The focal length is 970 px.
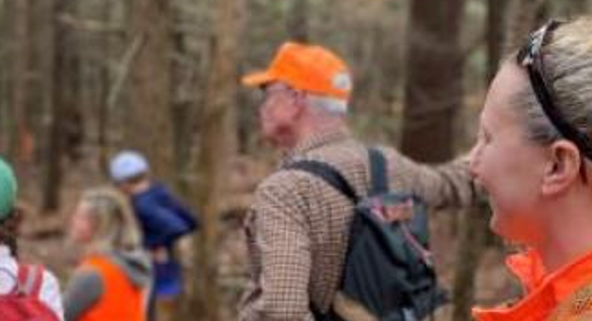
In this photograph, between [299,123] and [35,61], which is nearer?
[299,123]

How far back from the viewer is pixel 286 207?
3.71 metres

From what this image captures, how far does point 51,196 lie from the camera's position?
2001cm

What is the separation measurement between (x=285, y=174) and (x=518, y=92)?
2144 millimetres

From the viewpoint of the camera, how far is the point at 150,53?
870 cm

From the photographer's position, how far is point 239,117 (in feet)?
86.5

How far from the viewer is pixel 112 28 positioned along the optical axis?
30.6 feet

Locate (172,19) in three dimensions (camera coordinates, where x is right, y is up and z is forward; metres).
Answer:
(-1.12, 1.27, 8.81)

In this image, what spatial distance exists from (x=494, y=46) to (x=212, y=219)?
531 centimetres

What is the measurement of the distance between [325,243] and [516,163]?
208 cm

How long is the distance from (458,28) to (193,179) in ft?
22.9

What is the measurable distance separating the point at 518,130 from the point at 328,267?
2126mm

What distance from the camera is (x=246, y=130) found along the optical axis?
28759mm

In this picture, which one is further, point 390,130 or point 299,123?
point 390,130

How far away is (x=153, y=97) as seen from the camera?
29.0 feet

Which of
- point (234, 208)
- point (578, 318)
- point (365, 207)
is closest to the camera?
point (578, 318)

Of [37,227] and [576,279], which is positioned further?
[37,227]

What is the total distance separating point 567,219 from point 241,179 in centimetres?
2184

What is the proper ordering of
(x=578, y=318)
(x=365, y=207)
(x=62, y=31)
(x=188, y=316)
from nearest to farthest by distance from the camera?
1. (x=578, y=318)
2. (x=365, y=207)
3. (x=188, y=316)
4. (x=62, y=31)

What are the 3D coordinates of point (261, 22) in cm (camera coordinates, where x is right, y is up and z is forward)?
(-84, 323, 2334)

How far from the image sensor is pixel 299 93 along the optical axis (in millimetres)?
4075

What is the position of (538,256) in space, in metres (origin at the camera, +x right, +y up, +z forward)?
(0.45, -0.18, 1.91)

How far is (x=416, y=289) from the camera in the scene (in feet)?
12.6
